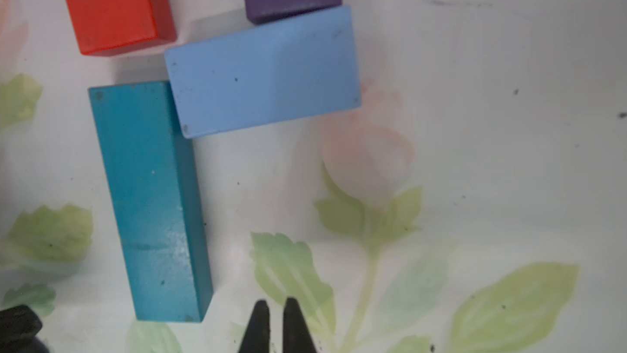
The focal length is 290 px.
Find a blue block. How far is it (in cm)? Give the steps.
Position in the image: (148, 153)
Endpoints: (133, 84), (183, 321)
Apparent size = sqrt((183 - 133)^2 + (321 - 84)^2) = 242 px
Physical size ≈ 8.7 cm
Depth = focal length * physical size / apparent size = 290 * 8.7 / 242 = 10.4 cm
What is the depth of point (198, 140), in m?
0.114
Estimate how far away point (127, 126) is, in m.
0.102
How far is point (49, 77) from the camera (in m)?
0.114
